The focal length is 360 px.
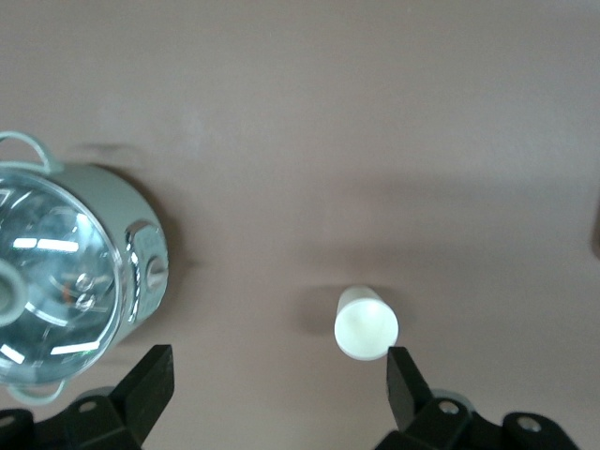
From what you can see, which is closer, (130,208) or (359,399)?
(130,208)

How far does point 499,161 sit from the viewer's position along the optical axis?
0.482 m

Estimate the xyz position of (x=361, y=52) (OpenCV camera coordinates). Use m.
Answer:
(0.075, -0.226, 0.462)

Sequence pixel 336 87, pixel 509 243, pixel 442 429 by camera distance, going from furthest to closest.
pixel 509 243 → pixel 336 87 → pixel 442 429

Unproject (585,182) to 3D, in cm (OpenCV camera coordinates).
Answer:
(38.0, -6.3, 48.4)

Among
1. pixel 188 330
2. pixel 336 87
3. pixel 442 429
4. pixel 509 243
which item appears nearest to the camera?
pixel 442 429

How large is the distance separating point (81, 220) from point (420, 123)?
1.469ft

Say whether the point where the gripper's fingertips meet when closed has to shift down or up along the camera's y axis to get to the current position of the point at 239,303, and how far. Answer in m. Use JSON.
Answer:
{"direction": "down", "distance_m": 0.045}

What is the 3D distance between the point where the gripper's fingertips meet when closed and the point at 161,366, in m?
0.051

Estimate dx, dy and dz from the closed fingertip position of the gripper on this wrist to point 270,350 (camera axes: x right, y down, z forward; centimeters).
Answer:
(-3.8, 11.7, 37.3)

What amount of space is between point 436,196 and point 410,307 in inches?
6.40

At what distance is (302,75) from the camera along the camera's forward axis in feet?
1.536

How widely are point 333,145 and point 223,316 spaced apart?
0.945 ft

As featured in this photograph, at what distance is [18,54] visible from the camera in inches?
18.53

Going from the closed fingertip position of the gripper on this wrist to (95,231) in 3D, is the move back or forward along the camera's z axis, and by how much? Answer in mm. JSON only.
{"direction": "forward", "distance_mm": 212}

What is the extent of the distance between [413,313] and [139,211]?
39.6cm

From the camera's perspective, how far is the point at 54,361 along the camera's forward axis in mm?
419

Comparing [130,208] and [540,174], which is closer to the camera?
[130,208]

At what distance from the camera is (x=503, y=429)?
100 millimetres

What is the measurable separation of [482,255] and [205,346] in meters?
0.419

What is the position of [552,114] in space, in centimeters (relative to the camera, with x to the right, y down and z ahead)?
(32.6, -14.9, 47.0)

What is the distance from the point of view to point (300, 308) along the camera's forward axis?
1.721ft

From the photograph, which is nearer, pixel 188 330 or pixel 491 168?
pixel 491 168

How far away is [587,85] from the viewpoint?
0.463m

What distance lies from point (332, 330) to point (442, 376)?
0.181 m

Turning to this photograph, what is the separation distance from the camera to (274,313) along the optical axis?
0.527 meters

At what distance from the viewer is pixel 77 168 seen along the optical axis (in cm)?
43.0
